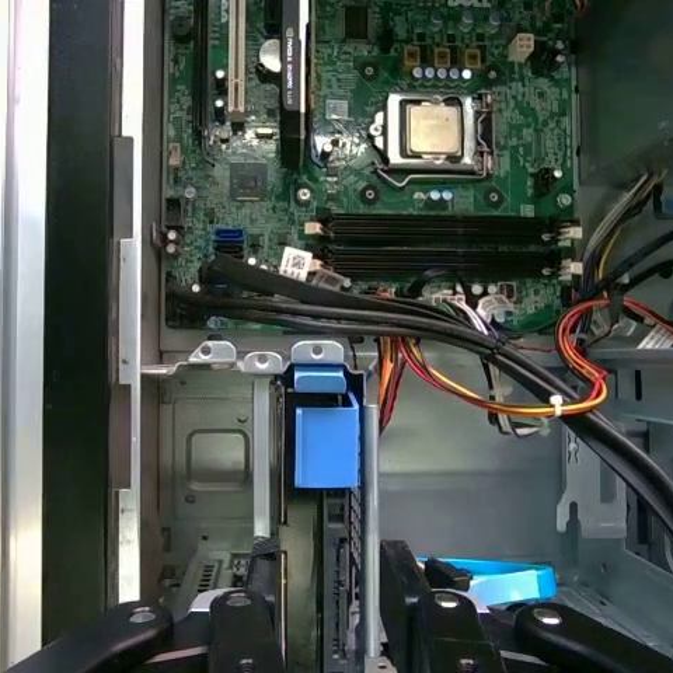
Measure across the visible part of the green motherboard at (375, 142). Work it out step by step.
True size ~ 24.3 cm
Endpoints: (166, 142), (572, 142)
Size in the image = 572 - 166 = 406 px
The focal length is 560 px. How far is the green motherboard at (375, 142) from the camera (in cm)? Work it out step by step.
Depth = focal length * true size / size in the image = 560 * 24.3 / 406 = 33.5 cm
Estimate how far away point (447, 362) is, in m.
0.340
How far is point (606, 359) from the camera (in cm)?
29.7
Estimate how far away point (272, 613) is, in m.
0.104
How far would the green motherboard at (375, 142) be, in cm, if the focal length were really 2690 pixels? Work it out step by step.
Depth = focal length * true size / size in the image = 2690 * 24.3 / 406 = 161.0 cm
